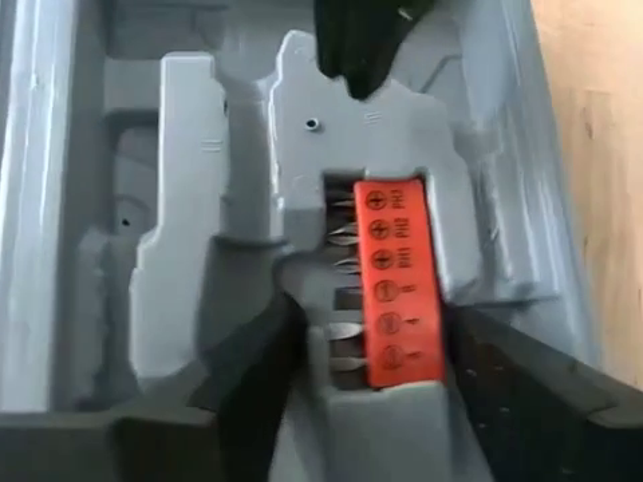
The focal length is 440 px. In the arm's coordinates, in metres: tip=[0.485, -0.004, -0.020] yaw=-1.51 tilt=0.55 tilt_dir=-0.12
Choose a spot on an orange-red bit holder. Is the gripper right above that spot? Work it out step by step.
Orange-red bit holder: at (390, 289)
Spot straight below the gripper: (370, 320)
Error right in the picture: about 0.001 m
Error up in the picture: about 0.006 m
Picture right, in the arm's axes = (cos(yaw), sin(yaw)) = (cos(-1.51), sin(-1.51)) = (0.061, -0.998)
Picture up, in the arm's axes = (-sin(yaw), cos(yaw)) = (0.998, 0.061)
Move = error right * picture right + error up * picture up = 0.001 * (0.061, -0.998) + 0.006 * (0.998, 0.061) = (0.006, -0.001) m
New position = tip + move = (0.485, -0.004) + (0.006, -0.001) = (0.491, -0.005) m
Distance to move = sqrt(0.006^2 + (-0.001)^2) = 0.006 m
Lined up (within 0.02 m)? 0.006 < 0.02, so yes
